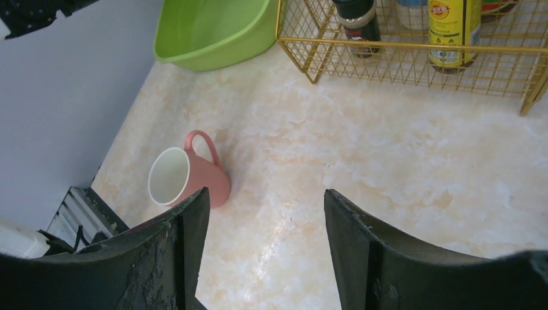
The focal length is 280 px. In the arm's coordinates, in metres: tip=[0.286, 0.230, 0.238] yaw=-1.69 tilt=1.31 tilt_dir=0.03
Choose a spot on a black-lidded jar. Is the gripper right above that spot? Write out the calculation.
Black-lidded jar: pixel (366, 22)
Going straight down, the gripper lands at: (362, 239)
Error right in the picture ≈ 0.056 m
Error up in the picture ≈ 0.202 m
Picture right, in the arm's axes = (cos(yaw), sin(yaw)) = (cos(-1.69), sin(-1.69)) = (-0.119, -0.993)
Picture up, in the arm's axes = (-sin(yaw), cos(yaw)) = (0.993, -0.119)
Move = error right * picture right + error up * picture up = 0.056 * (-0.119, -0.993) + 0.202 * (0.993, -0.119) = (0.194, -0.080) m
Target = tip + move = (0.286, 0.230) + (0.194, -0.080) = (0.480, 0.150) m
Length of the move = sqrt(0.194^2 + (-0.080)^2) = 0.210 m
Lined up (within 0.02 m)? 0.210 >= 0.02, so no
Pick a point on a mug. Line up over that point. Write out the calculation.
Mug: pixel (170, 186)
Going straight down, the gripper lands at: (362, 239)
Error right in the picture ≈ -0.254 m
Error up in the picture ≈ 0.083 m
Picture right, in the arm's axes = (cos(yaw), sin(yaw)) = (cos(-1.69), sin(-1.69)) = (-0.119, -0.993)
Picture up, in the arm's axes = (-sin(yaw), cos(yaw)) = (0.993, -0.119)
Move = error right * picture right + error up * picture up = -0.254 * (-0.119, -0.993) + 0.083 * (0.993, -0.119) = (0.113, 0.242) m
Target = tip + move = (0.286, 0.230) + (0.113, 0.242) = (0.399, 0.472) m
Length of the move = sqrt(0.113^2 + 0.242^2) = 0.267 m
Lined up before moving (within 0.02 m)? 0.267 >= 0.02, so no
